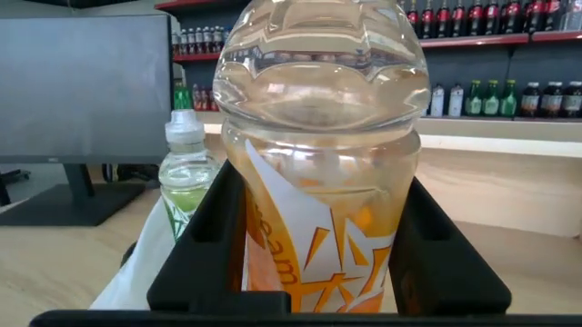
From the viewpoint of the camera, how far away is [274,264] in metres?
0.099

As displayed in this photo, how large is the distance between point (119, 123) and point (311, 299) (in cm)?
60.2

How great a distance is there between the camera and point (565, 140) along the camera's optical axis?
37.7 cm

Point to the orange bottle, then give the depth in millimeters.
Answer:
(324, 163), 83 millimeters

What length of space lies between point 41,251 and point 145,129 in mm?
265

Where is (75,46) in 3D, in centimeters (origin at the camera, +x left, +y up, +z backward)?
(41.1, 22.3, -57.0)

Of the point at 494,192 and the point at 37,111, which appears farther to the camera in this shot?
the point at 37,111

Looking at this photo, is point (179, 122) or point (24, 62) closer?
point (179, 122)

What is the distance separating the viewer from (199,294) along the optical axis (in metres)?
0.064

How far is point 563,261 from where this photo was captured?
413mm

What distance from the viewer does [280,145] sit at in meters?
0.084

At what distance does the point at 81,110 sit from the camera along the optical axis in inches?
23.02

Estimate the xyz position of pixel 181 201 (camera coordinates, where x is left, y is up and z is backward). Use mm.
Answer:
(112, -40, -308)

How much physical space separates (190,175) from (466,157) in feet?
1.456

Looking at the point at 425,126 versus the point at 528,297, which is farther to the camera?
the point at 425,126

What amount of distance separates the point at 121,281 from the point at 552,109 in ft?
6.311

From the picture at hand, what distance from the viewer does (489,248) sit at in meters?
0.448

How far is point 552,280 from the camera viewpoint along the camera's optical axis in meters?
0.380

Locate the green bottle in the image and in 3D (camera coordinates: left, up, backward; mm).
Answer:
[186, 173], at (104, -11, -302)
